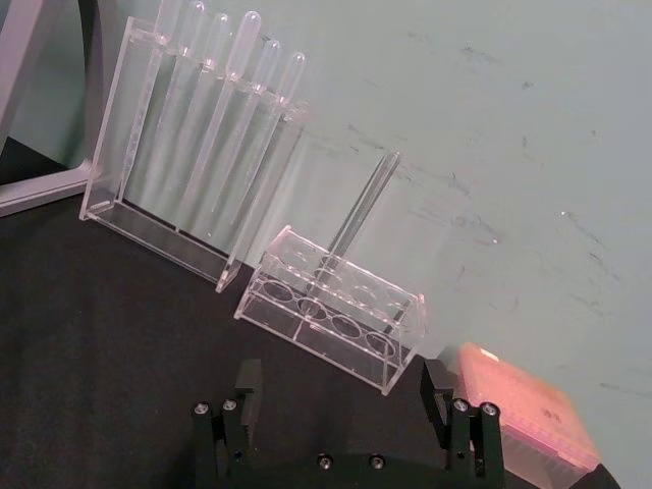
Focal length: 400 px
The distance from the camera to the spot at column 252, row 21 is 306 mm.
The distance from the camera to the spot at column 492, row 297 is 405 mm.
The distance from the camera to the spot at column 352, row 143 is 381 mm.
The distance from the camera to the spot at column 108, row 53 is 359 mm.
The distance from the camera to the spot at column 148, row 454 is 223 mm.
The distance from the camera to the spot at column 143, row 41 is 321 mm.
